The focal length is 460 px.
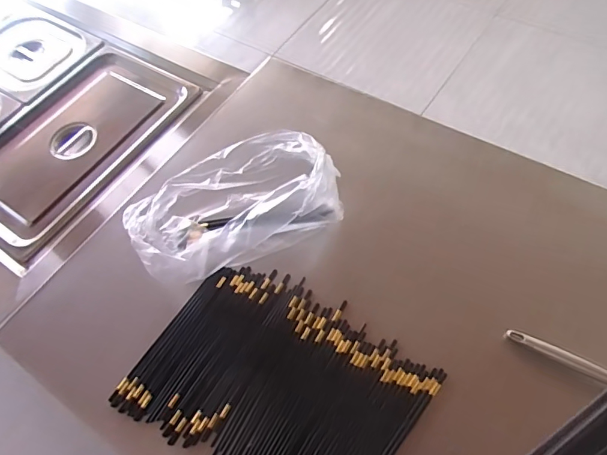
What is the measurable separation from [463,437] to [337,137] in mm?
595

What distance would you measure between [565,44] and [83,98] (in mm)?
1919

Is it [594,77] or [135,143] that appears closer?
[135,143]

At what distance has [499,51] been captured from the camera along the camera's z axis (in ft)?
6.531

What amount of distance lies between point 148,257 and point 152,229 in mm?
86

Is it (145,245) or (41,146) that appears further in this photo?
(41,146)

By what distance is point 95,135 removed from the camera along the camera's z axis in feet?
3.402

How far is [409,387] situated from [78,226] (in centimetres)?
65.6

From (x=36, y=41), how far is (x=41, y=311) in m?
0.896

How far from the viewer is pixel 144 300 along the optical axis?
3.346 feet

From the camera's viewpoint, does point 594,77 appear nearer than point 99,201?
No

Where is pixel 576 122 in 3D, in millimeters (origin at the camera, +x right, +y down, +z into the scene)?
(1052, -408, 1840)

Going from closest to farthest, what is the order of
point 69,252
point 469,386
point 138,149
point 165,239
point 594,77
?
1. point 469,386
2. point 165,239
3. point 69,252
4. point 138,149
5. point 594,77

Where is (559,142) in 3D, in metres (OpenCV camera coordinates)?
(0.964, -0.321, 1.794)

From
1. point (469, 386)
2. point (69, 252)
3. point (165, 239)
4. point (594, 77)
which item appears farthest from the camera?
point (594, 77)

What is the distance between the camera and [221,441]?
0.637 m

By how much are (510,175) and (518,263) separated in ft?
0.569

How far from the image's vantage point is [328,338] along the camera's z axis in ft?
2.295

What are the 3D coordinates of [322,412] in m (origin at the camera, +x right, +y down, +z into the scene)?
(0.025, 0.260, 0.648)

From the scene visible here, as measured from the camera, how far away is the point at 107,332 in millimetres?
987

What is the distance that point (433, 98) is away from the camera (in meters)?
1.906

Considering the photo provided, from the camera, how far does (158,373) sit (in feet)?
2.241

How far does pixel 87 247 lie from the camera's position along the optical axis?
82.4 cm
